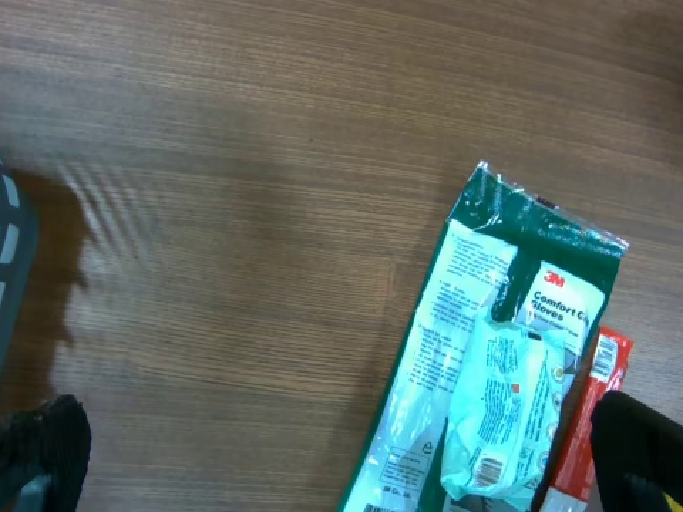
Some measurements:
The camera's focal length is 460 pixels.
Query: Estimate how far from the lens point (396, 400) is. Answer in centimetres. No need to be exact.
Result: 30 cm
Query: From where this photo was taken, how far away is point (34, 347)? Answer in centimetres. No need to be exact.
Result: 29 cm
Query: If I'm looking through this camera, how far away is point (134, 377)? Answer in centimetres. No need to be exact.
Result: 30 cm
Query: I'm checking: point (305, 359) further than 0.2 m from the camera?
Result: yes
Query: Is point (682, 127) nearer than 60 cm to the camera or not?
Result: yes
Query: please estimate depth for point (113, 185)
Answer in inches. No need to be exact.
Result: 12 in
